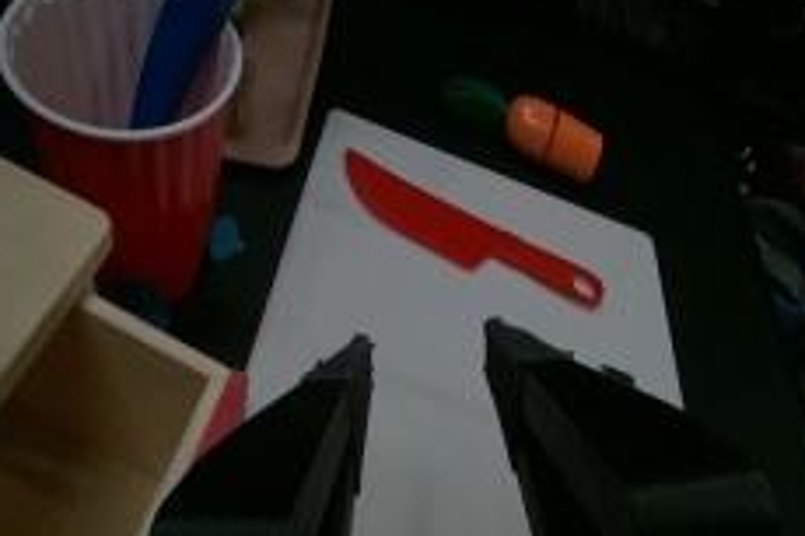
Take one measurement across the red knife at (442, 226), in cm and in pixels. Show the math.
Physical span ~ 18.9 cm
Edges: (347, 177), (593, 304)
Span in pixels = sqrt((593 - 347)**2 + (304 - 177)**2) = 277 px
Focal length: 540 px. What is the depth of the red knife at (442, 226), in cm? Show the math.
Depth = focal length * physical span / span in pixels = 540 * 18.9 / 277 = 36.8 cm
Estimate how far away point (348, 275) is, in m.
0.346
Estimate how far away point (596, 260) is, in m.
0.416
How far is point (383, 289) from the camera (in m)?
0.348
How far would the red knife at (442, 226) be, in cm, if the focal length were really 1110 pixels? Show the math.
Depth = focal length * physical span / span in pixels = 1110 * 18.9 / 277 = 75.7 cm
